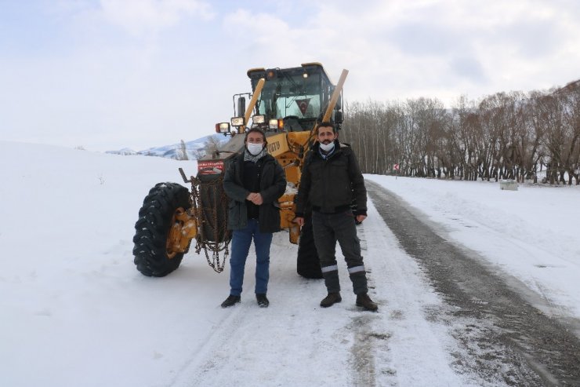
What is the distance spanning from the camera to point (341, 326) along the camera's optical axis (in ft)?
10.8

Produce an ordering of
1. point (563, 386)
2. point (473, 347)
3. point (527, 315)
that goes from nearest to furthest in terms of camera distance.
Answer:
point (563, 386) < point (473, 347) < point (527, 315)

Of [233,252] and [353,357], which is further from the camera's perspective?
[233,252]

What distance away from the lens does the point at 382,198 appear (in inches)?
592

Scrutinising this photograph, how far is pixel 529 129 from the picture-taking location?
33281mm

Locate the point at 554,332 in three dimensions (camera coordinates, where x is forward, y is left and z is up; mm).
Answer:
(3145, -2131, -1117)

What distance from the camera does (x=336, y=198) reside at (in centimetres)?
379

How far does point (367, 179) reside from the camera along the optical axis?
33156 millimetres

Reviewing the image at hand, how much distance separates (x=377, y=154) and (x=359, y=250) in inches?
2111

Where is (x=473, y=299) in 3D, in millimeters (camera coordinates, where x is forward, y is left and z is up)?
(3918, -1844, -1062)

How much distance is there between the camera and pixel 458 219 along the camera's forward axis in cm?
938

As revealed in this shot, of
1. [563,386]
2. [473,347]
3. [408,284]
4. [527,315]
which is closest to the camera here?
[563,386]

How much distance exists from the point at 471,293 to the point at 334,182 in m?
1.88

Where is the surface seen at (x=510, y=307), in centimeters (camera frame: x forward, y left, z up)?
(370, -209, -108)

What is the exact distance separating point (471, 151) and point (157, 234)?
1677 inches

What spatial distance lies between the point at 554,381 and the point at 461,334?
734 mm

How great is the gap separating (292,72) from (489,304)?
16.9 ft

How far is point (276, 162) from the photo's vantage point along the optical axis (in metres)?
3.96

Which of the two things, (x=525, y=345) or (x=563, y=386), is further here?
(x=525, y=345)

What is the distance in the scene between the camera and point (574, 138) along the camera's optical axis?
27953mm

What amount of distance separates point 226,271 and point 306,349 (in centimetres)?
216

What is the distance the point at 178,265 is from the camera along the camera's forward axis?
474 cm

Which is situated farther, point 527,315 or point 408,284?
point 408,284
